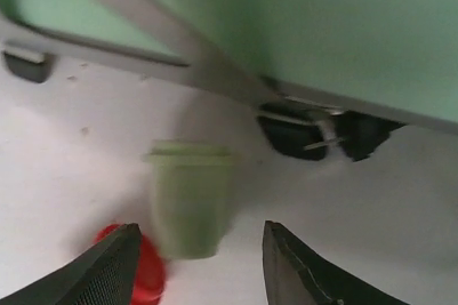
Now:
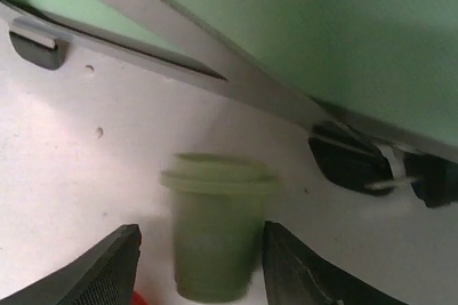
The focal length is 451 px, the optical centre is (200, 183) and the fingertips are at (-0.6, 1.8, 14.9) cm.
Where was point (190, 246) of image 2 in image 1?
[171, 212]
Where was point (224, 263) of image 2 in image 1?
[201, 224]
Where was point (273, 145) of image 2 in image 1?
[231, 126]
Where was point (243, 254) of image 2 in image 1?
[216, 215]
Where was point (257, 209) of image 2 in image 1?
[225, 178]
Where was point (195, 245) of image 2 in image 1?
[176, 210]
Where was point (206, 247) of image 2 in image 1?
[185, 212]
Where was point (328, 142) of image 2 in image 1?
[273, 117]
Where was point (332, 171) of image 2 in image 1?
[278, 143]
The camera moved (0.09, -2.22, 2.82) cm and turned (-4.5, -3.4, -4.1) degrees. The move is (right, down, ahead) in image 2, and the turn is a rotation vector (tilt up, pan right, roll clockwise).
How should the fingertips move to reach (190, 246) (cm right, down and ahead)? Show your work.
Same point in image 1: (171, 212)
Lens distortion: small
With the camera's turn undone = (171, 212) rotated by (4.5, 3.4, 4.1) degrees = (197, 175)
Parallax in y = 175 - 246 = -71 px
Pixels from centre = 175 - 183 = -8 px
Depth = (focal length * move down - pixels from centre * move ahead) / parallax = (451 * (-2.22) - (-8) * 2.82) / (-71) = (-1001.22 - (-22.56)) / (-71) = -978.66 / (-71) = 13.8 cm
Right of the camera = (x - centre x) * depth / focal length = (190 - 200) * 13.8 / 451 = -0.3 cm
Down from the camera = (y - centre y) * depth / focal length = (246 - 183) * 13.8 / 451 = 1.9 cm
Offset = (right, down, depth) - fingertips = (-0.3, 1.9, 13.8) - (-0.6, 1.8, 14.9) = (0.3, 0.1, -1.1) cm
Would the fingertips close on that exact spot? yes
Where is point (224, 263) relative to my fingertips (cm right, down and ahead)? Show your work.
Same point in image 1: (201, 224)
Lens distortion: small
With the camera's turn undone = (201, 224) rotated by (4.5, 3.4, 4.1) degrees = (226, 189)
Parallax in y = 189 - 263 = -74 px
Pixels from centre = 189 - 183 = 6 px
Depth = (focal length * move down - pixels from centre * move ahead) / parallax = (451 * (-2.22) - 6 * 2.82) / (-74) = (-1001.22 - 16.92) / (-74) = -1018.14 / (-74) = 13.8 cm
Right of the camera = (x - centre x) * depth / focal length = (224 - 200) * 13.8 / 451 = 0.7 cm
Down from the camera = (y - centre y) * depth / focal length = (263 - 183) * 13.8 / 451 = 2.4 cm
Offset = (right, down, depth) - fingertips = (0.7, 2.4, 13.8) - (-0.6, 1.8, 14.9) = (1.3, 0.6, -1.1) cm
Would the fingertips close on that exact spot? yes
